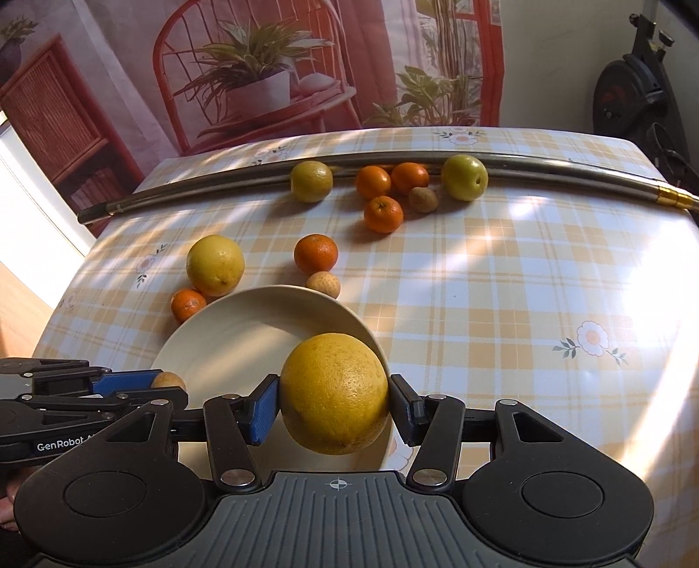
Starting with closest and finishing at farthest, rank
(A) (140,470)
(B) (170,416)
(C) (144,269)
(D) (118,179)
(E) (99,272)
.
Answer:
(A) (140,470), (B) (170,416), (C) (144,269), (E) (99,272), (D) (118,179)

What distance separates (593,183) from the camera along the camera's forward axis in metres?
0.264

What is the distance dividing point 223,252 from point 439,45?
2.618 feet

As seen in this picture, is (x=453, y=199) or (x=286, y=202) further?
(x=286, y=202)

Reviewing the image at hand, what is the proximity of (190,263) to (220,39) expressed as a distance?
0.540 metres

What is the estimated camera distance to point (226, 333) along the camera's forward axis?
10.50 inches

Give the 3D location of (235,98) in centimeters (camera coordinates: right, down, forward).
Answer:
(-21.7, -44.7, 57.8)

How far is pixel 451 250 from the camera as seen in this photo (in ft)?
0.901

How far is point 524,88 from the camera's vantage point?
37.04 inches

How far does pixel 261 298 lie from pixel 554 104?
1447 mm

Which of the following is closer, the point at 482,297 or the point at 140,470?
the point at 140,470

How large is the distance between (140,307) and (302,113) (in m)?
0.573

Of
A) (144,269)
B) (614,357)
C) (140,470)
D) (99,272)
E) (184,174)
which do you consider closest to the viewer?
(140,470)

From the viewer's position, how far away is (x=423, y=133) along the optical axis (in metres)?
0.404

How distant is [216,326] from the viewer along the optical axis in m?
0.265

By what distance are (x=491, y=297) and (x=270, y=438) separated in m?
0.199

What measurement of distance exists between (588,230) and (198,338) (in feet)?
1.263

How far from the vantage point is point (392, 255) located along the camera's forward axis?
0.286 m

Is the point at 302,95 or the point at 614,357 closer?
the point at 614,357

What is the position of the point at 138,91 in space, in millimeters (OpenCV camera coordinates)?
(-407, -442, 471)

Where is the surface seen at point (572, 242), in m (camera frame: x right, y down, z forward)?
(0.224, -0.060, 0.247)

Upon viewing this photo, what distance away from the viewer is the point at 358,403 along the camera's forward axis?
11.9 cm

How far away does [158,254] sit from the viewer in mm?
375
